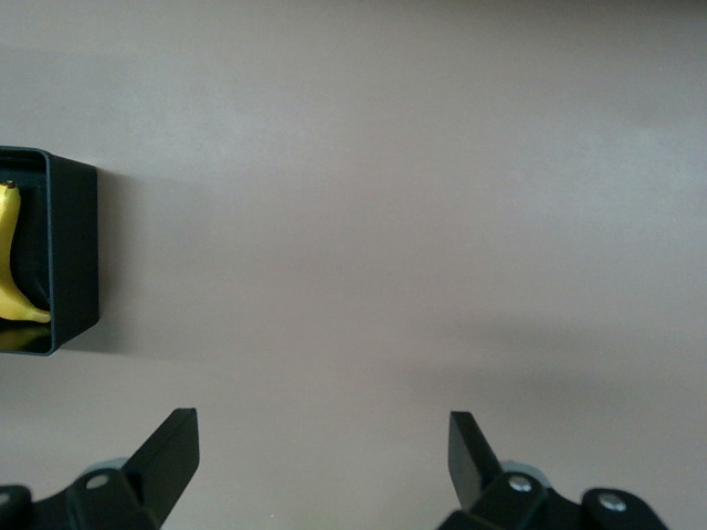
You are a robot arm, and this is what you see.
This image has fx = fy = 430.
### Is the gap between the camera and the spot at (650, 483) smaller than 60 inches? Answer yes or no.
yes

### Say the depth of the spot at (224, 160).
22.2 inches

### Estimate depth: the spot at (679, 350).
23.0 inches

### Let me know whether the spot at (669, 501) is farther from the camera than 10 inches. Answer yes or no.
yes

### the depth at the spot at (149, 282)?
23.1 inches

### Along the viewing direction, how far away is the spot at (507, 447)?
23.9 inches

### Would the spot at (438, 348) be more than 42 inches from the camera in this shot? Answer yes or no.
no

